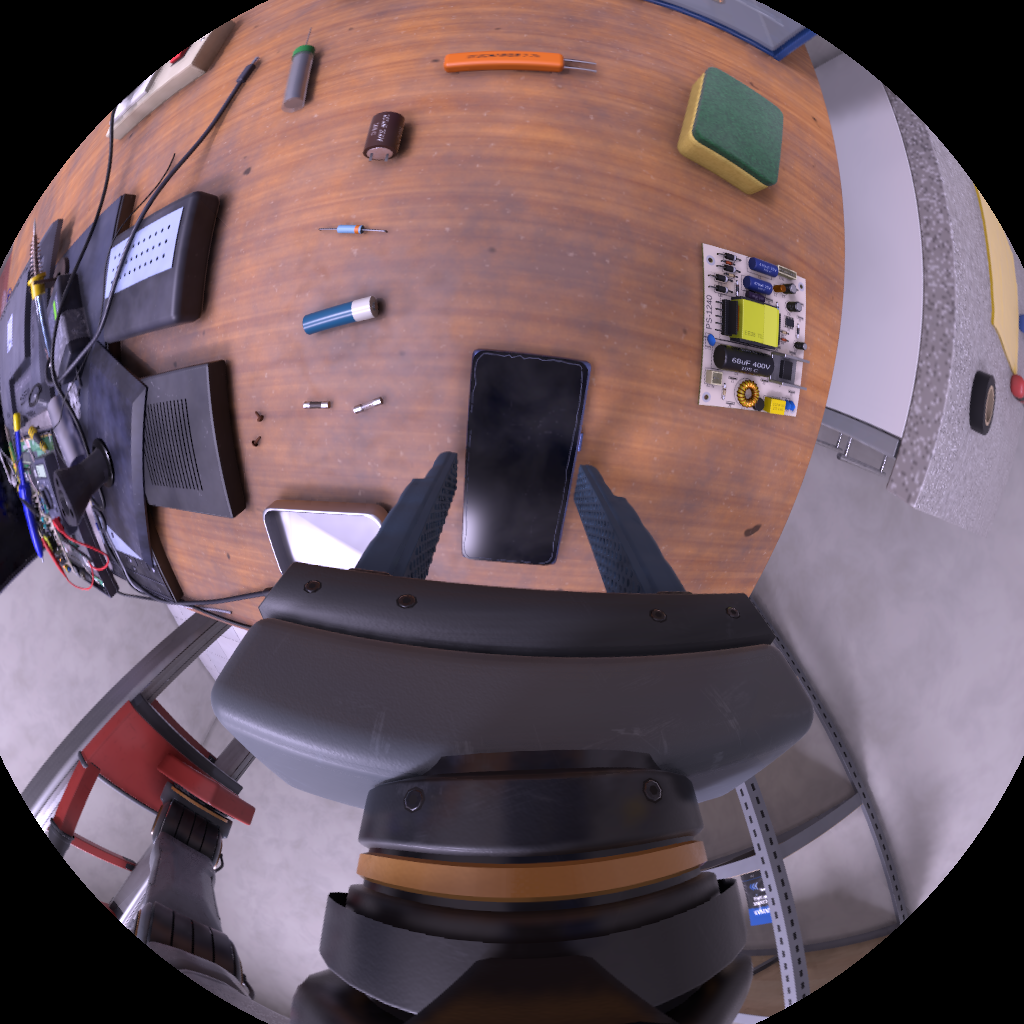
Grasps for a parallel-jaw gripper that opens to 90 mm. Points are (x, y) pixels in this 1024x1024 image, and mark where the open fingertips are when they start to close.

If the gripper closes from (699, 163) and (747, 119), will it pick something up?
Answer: No

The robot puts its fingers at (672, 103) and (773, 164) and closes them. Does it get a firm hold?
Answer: Yes

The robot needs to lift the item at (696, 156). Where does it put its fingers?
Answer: [[671, 108], [768, 191]]

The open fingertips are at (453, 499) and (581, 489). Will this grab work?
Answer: Yes

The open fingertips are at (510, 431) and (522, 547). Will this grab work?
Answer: No

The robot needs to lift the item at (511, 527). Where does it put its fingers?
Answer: [[451, 459], [586, 472]]

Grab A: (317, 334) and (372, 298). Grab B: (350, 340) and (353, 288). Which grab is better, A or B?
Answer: B

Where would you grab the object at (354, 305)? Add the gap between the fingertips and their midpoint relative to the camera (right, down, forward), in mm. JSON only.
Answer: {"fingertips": [[340, 290], [346, 342]], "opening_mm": 35, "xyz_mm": [-106, -123, 172]}

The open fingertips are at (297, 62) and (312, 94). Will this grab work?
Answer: No

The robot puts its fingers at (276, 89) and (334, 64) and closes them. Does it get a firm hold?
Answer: Yes

